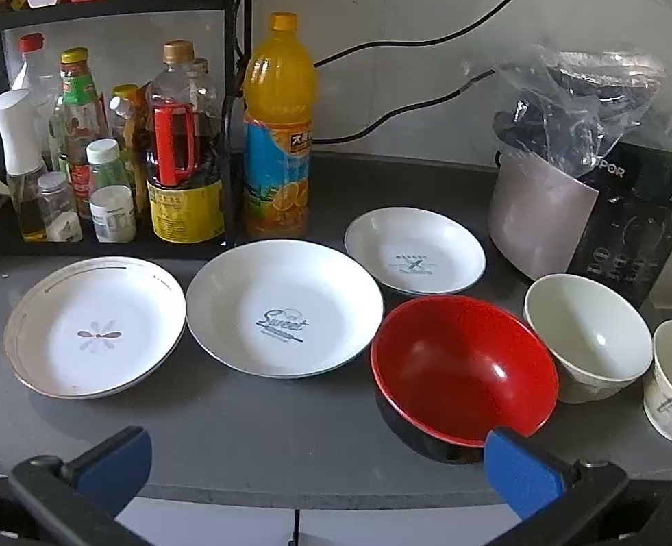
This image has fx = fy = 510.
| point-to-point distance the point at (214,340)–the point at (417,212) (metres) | 0.337 |
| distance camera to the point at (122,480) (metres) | 0.107 |
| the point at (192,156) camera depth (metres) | 0.547 |
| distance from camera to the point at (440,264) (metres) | 0.640 |
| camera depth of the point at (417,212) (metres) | 0.684 |
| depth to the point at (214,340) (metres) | 0.491 |
